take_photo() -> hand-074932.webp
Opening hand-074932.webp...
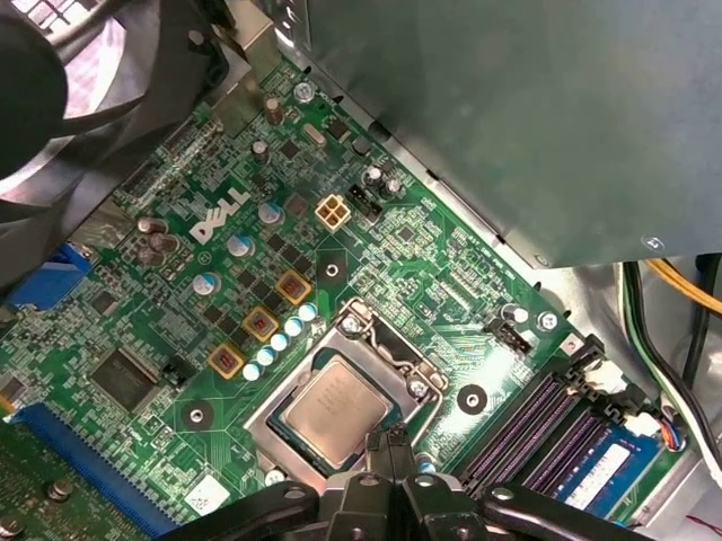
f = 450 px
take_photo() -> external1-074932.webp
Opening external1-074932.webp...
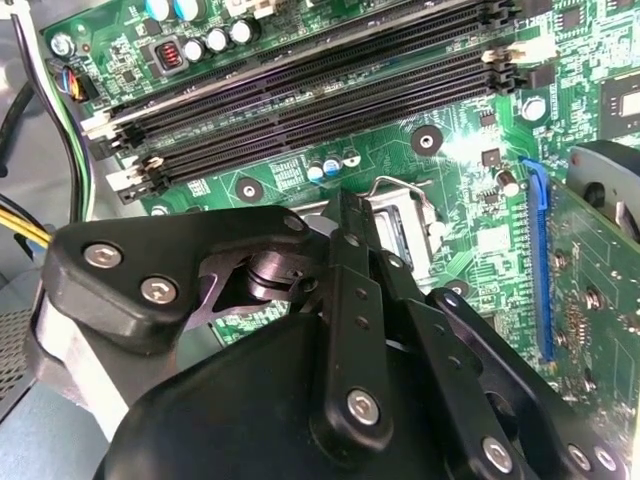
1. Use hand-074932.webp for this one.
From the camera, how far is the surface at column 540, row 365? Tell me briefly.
Roughly 7.0 inches.
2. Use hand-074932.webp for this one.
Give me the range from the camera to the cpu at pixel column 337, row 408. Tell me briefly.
6.6 inches or so.
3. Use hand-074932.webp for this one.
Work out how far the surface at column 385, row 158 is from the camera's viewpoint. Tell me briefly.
Maybe 7.0 inches.
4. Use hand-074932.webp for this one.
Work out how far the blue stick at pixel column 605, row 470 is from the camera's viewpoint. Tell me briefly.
Roughly 6.5 inches.
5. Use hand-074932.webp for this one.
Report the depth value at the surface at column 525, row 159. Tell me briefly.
Roughly 5.1 inches from the viewpoint.
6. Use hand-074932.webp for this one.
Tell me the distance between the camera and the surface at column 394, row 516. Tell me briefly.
Estimated at 4.0 inches.
